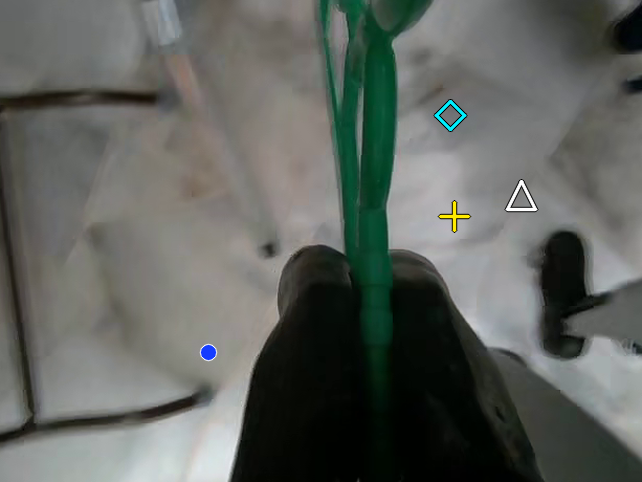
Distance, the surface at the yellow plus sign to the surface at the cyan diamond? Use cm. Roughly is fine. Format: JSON {"answer_cm": 15}
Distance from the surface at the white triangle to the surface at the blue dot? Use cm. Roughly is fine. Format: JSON {"answer_cm": 53}
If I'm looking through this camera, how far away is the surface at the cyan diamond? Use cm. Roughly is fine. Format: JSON {"answer_cm": 63}
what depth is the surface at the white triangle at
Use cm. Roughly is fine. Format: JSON {"answer_cm": 63}
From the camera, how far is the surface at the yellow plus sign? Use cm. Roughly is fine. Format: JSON {"answer_cm": 63}
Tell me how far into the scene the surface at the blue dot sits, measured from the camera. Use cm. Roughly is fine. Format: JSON {"answer_cm": 66}
